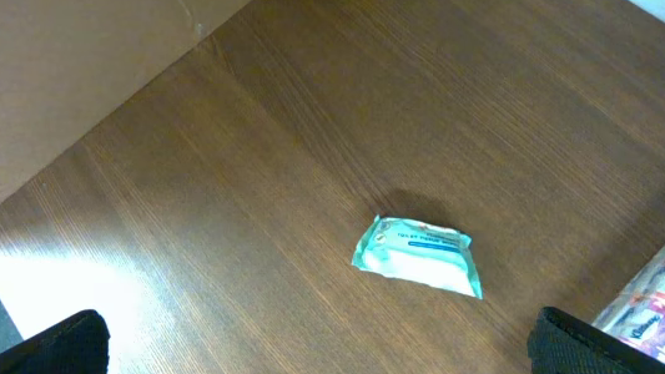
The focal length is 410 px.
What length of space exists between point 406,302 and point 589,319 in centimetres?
18.2

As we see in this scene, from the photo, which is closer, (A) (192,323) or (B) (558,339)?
(B) (558,339)

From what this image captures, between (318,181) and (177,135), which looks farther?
(177,135)

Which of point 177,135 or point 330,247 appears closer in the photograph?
point 330,247

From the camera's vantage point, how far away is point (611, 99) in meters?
0.464

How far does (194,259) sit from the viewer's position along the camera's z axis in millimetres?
460

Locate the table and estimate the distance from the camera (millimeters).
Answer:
(221,126), 506 millimeters

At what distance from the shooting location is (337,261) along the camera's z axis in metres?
0.442

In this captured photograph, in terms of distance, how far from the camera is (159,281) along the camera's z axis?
456 mm

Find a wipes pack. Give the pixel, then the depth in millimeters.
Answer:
(418, 253), 387 millimeters

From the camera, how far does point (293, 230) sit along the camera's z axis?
458mm

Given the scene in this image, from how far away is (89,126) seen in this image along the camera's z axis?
51.7cm

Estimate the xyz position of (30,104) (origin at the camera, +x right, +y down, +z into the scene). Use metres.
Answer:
(-0.328, -0.090, 0.438)

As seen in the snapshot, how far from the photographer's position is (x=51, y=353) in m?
0.066

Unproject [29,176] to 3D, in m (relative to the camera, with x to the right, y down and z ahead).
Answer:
(-0.380, -0.013, 0.505)

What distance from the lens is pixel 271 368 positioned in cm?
41.6

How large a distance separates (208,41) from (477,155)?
37.8 centimetres

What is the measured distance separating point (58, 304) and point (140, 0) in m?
0.355

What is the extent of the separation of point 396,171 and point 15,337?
478 mm
